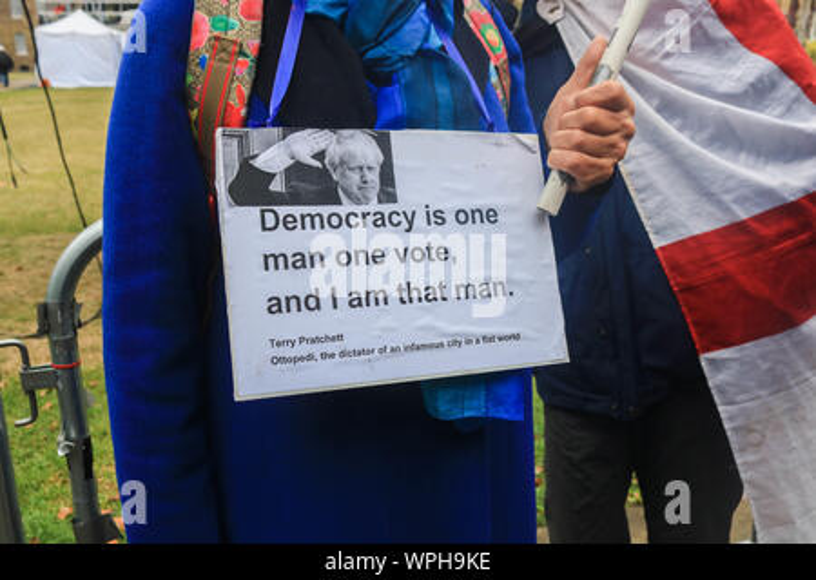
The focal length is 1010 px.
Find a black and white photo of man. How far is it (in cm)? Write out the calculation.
Pixel: (318, 171)
Edges: (233, 180), (390, 164)
Apparent size = √((390 − 233)² + (180 − 164)²) = 158 px
True size ≈ 18.8 cm
Distance from the camera = focal length × true size / apparent size = 1010 × 18.8 / 158 = 120.2 cm
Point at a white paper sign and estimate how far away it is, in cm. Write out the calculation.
Pixel: (383, 256)
Edges: (223, 252), (553, 263)
Apparent size = √((553 − 223)² + (263 − 252)²) = 330 px
True size ≈ 40.2 cm
Distance from the camera = focal length × true size / apparent size = 1010 × 40.2 / 330 = 123.0 cm
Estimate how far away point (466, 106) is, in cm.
129.2
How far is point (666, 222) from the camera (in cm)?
177.8
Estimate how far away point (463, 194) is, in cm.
128.3
